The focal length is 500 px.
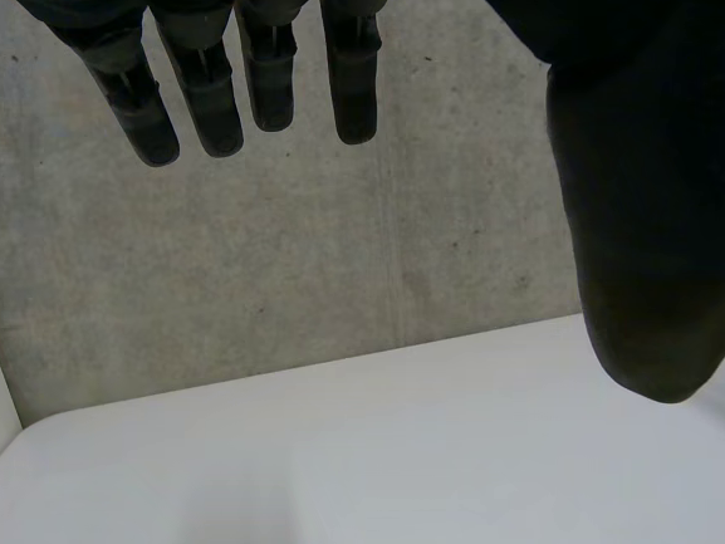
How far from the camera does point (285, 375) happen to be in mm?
740

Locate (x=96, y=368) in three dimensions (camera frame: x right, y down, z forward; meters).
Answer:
(-0.384, 0.140, 0.707)

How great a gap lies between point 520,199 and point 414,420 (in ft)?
1.30

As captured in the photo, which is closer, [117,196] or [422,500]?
[422,500]

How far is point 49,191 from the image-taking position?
641mm

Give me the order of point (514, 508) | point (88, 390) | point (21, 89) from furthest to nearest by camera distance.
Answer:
point (88, 390)
point (21, 89)
point (514, 508)

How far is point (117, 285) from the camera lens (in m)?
0.69

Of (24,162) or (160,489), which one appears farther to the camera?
(24,162)

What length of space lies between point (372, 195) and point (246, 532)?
467 mm

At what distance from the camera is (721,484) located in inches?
16.58

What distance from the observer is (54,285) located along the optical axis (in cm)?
67.0

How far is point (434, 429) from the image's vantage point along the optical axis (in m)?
0.56

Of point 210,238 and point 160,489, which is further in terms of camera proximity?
point 210,238

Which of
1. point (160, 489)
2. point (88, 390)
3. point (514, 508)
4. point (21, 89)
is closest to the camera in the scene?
point (514, 508)

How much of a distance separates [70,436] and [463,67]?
2.411 ft

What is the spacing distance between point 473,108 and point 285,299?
1.295 ft

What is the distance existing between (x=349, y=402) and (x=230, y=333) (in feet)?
0.72

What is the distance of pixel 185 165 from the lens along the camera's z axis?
667 millimetres

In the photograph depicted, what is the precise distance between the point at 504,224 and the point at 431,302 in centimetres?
16.8

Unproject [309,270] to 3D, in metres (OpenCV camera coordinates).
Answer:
(-0.078, -0.002, 0.735)

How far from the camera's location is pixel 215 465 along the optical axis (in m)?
0.54

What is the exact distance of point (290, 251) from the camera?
0.72 metres

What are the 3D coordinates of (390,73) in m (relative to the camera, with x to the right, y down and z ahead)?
(0.039, -0.277, 0.690)
